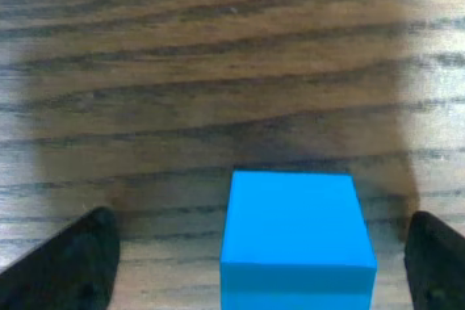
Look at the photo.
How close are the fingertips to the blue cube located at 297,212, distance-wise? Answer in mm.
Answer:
about 19 millimetres
